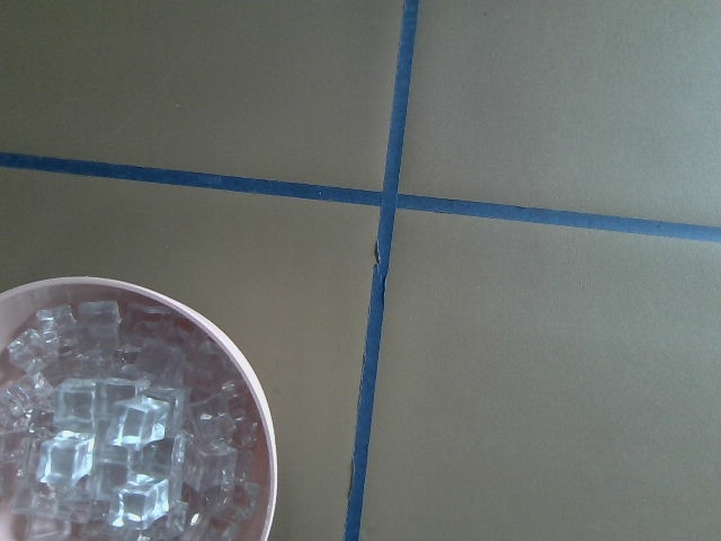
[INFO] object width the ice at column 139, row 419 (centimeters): 3
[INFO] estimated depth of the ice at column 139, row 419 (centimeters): 31
